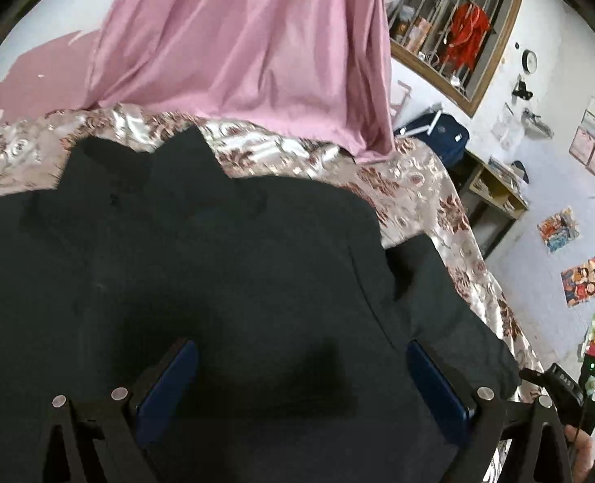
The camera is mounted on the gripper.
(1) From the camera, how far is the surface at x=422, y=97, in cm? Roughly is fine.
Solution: 100
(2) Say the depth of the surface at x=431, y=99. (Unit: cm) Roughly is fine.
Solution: 101
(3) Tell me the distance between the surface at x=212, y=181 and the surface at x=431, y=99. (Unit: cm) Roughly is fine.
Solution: 129
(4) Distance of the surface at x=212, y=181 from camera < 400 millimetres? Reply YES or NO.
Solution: YES
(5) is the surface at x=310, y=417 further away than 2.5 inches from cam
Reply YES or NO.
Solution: YES
